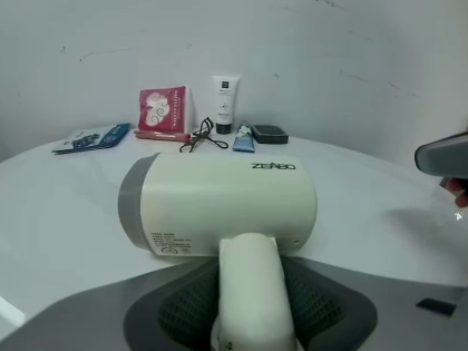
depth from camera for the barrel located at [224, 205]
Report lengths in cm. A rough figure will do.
about 9 cm
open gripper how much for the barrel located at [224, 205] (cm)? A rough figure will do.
about 5 cm
